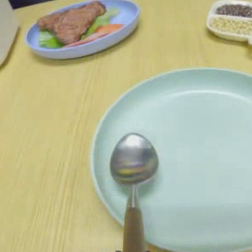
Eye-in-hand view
how far away is the pale green plate seen at (x=239, y=162) from the camera in this shot
Answer in centimeters. Round it. 23 centimeters
Which of these two is further from the camera: point (x=221, y=240), point (x=116, y=83)? point (x=116, y=83)
What's the depth of point (x=165, y=44) in this frame in centimeters? Round it. 40 centimeters
Depth reading at point (x=232, y=19) in centimeters? Round it. 41 centimeters
what depth is point (x=239, y=76) at
Answer in centimeters. Round it. 28 centimeters
What's the distance to point (x=158, y=61) from the camera position in centimeters? Round it. 37 centimeters
How far does point (x=11, y=45) lie from the point of view of this shot in centimeters? Round it. 48 centimeters
